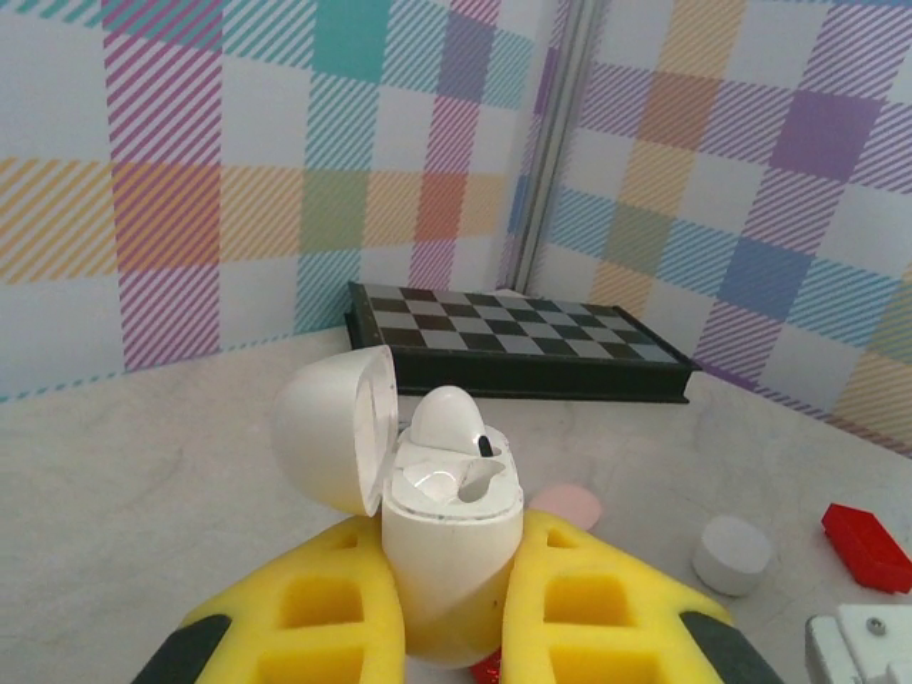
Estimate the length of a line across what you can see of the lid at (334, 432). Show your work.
Actual size ≈ 2.1 cm
Opposite edges: (334, 356), (334, 508)
Size in pixels = 508 - 356 = 152 px
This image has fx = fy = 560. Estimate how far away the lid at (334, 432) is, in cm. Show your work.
Depth = focal length * actual size / size in pixels = 560 * 2.1 / 152 = 7.7 cm
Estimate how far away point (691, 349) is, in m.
0.784
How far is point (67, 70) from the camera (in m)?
0.375
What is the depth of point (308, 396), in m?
0.075
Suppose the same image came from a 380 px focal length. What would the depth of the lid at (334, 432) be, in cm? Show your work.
Depth = focal length * actual size / size in pixels = 380 * 2.1 / 152 = 5.2 cm
